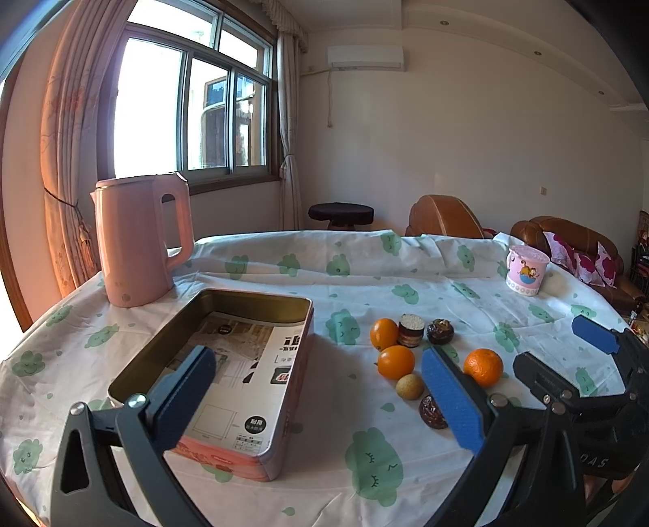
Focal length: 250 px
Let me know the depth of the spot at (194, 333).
284 mm

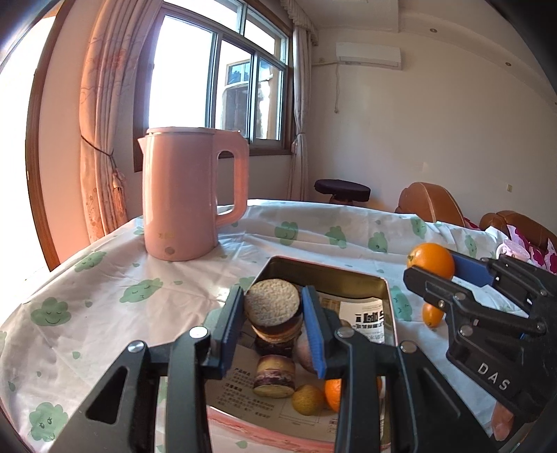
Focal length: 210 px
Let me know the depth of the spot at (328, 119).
2206 mm

